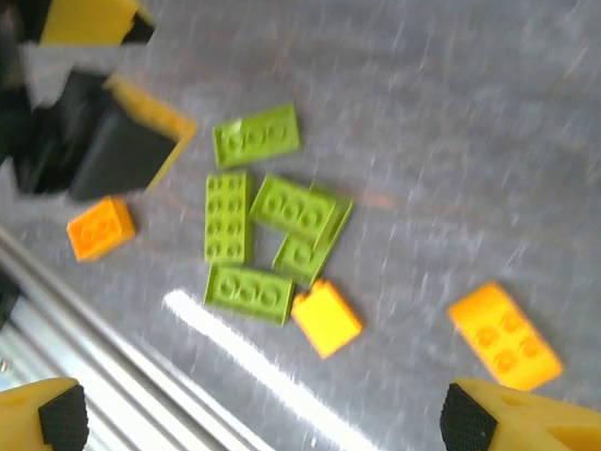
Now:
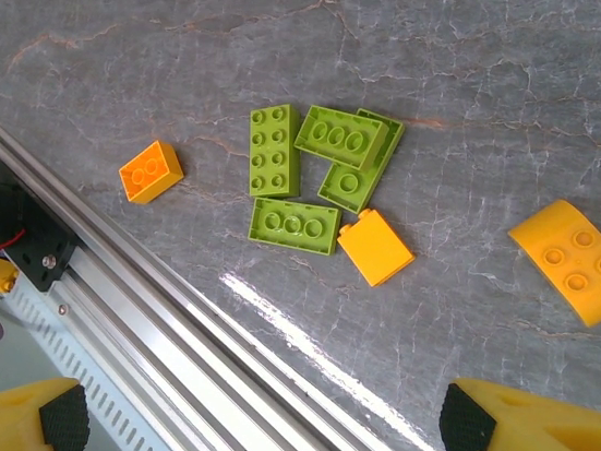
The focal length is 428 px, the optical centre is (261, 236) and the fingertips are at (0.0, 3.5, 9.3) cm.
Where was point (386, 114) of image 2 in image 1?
[337, 189]
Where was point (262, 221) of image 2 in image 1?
[217, 286]
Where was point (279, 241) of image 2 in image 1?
[234, 307]
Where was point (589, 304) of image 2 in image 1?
[515, 380]
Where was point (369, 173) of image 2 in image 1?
[322, 249]
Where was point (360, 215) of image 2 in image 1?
[313, 288]
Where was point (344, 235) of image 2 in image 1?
[297, 305]
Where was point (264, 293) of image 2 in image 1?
[219, 354]
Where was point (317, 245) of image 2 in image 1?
[272, 312]
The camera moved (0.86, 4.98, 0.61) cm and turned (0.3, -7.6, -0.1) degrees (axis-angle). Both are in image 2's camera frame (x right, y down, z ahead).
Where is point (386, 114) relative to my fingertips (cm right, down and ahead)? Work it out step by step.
Same point in image 1: (337, 189)
Lens distortion: small
With the camera's turn undone = (337, 189) rotated by (-0.3, 7.6, 0.1) degrees = (397, 190)
Disparity in y = 190 - 114 = 76 px
Pixels from centre = 190 - 236 = -46 px
Depth = (focal length * move down - pixels from centre * move ahead) / disparity = (428 * 4.98 - (-46) * 0.61) / 76 = (2131.44 - (-28.06)) / 76 = 2159.5 / 76 = 28.4 cm
Right of the camera = (x - centre x) * depth / focal length = (386 - 261) * 28.4 / 428 = 8.3 cm
Down from the camera = (y - centre y) * depth / focal length = (114 - 236) * 28.4 / 428 = -8.1 cm
Offset = (right, down, depth) - fingertips = (8.3, -8.1, 28.4) - (0.0, 3.5, 9.3) = (8.3, -11.6, 19.1) cm
Between the fingers? no
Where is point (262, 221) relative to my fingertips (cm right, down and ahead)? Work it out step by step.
Same point in image 1: (217, 286)
Lens distortion: small
With the camera's turn undone = (217, 286) rotated by (-0.3, 7.6, 0.1) degrees = (274, 288)
Disparity in y = 288 - 221 = 67 px
Pixels from centre = 288 - 236 = 52 px
Depth = (focal length * move down - pixels from centre * move ahead) / disparity = (428 * 4.98 - 52 * 0.61) / 67 = (2131.44 - 31.72) / 67 = 2099.72 / 67 = 31.3 cm
Right of the camera = (x - centre x) * depth / focal length = (262 - 261) * 31.3 / 428 = 0.1 cm
Down from the camera = (y - centre y) * depth / focal length = (221 - 236) * 31.3 / 428 = -1.1 cm
Offset = (right, down, depth) - fingertips = (0.1, -1.1, 31.3) - (0.0, 3.5, 9.3) = (0.1, -4.6, 22.0) cm
Between the fingers? no
